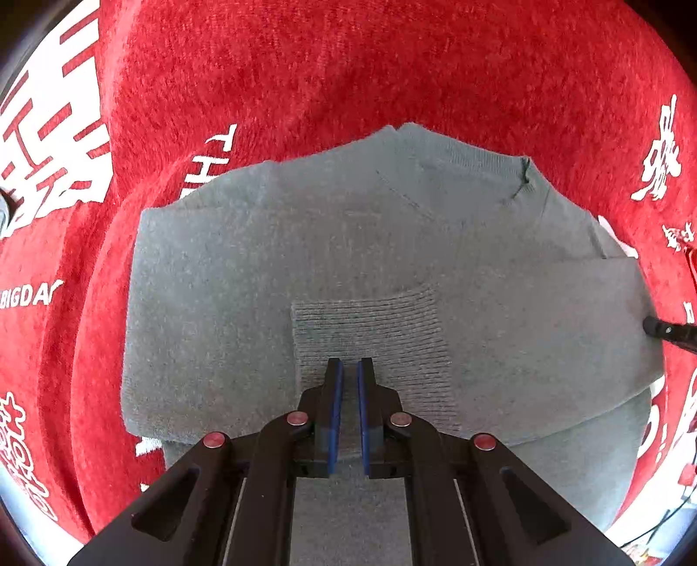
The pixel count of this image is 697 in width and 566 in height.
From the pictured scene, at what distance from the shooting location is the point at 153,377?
0.113 metres

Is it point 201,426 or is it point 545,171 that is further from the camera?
point 545,171

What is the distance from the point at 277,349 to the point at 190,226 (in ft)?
0.341

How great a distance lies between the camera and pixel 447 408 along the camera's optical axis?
0.408ft

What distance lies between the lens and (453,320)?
0.143 metres

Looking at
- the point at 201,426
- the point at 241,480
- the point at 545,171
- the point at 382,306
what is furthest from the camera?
the point at 545,171

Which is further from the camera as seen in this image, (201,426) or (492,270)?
(492,270)

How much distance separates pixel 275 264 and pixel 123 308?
13.1 cm

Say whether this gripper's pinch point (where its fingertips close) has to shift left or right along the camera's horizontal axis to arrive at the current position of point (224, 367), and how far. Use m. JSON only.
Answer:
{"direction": "left", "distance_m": 0.063}

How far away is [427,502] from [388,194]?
6.69 inches

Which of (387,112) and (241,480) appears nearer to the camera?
(241,480)

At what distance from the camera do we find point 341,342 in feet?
0.447

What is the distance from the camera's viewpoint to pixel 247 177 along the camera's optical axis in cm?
17.4

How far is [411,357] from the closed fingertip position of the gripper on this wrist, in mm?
33

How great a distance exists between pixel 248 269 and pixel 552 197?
0.270 meters

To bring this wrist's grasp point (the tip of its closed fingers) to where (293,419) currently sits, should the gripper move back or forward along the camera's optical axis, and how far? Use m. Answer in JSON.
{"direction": "back", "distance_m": 0.052}

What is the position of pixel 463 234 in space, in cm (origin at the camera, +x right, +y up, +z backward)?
(7.7, 4.1, -16.5)

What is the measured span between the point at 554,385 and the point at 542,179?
193 mm

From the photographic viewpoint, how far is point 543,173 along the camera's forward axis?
20.3cm

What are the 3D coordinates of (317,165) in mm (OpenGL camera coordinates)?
(-24, 97, -183)

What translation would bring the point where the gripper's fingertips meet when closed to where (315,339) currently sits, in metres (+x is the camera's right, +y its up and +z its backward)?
(-0.017, 0.012, -0.004)

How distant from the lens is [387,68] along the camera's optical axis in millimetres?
146

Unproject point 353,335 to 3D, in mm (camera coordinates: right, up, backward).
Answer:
(2, -21, -138)

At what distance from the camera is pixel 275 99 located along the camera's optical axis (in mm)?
169

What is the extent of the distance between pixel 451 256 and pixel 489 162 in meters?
0.112

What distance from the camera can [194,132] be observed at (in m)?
0.187

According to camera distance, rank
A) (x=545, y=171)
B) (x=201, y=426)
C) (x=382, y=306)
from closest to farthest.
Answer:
(x=201, y=426), (x=382, y=306), (x=545, y=171)
